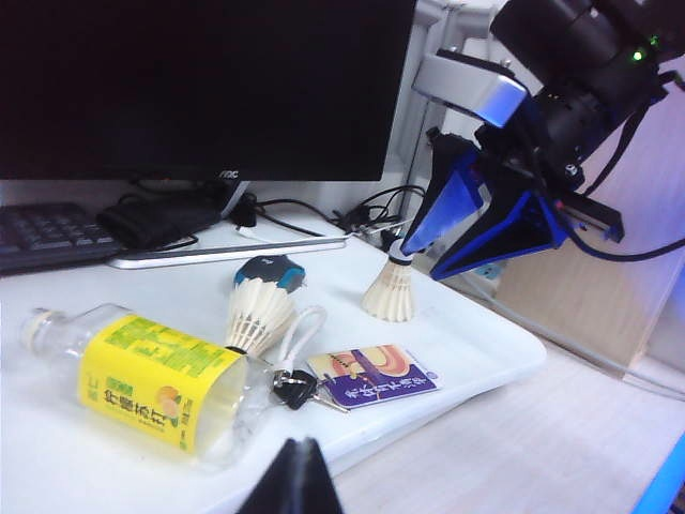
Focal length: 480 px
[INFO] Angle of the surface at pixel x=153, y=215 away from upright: 74 deg
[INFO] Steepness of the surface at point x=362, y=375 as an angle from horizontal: 1 deg
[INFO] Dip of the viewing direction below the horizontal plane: 21 deg
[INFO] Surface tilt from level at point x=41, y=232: 2 deg
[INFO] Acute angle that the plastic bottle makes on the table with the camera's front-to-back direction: 79 deg
